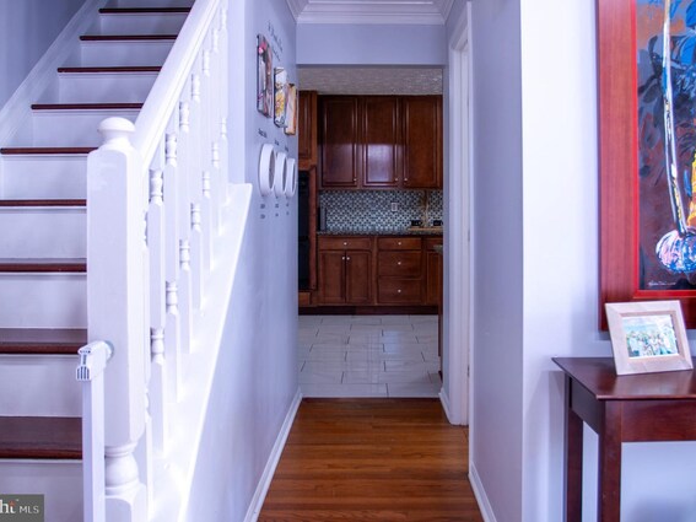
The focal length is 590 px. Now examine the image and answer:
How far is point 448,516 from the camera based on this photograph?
7.71ft

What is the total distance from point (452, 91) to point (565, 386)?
2.13 meters

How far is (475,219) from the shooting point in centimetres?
256

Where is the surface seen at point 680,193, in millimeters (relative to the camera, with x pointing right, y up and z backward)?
(1007, 204, -1781)

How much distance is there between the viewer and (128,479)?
114cm

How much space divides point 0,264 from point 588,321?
1810 millimetres

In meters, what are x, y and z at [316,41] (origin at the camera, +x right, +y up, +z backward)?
(-0.20, 1.39, -3.75)

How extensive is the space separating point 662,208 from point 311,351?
383cm

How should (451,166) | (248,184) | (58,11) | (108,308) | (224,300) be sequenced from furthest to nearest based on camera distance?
1. (451,166)
2. (58,11)
3. (248,184)
4. (224,300)
5. (108,308)

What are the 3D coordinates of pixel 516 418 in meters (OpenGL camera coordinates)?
(0.55, -0.51, -1.92)

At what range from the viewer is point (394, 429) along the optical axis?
3340 mm

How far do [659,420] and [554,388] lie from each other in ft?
1.33

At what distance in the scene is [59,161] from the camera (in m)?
2.31

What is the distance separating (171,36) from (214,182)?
141cm

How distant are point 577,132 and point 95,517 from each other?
162cm

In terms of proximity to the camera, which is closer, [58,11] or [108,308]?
[108,308]

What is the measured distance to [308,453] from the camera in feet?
9.78

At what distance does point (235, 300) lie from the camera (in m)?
1.94

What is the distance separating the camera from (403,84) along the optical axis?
259 inches

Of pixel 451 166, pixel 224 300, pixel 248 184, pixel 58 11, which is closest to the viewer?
pixel 224 300

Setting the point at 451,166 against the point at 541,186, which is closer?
the point at 541,186

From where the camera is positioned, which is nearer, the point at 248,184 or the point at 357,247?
the point at 248,184

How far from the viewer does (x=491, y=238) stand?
7.41ft
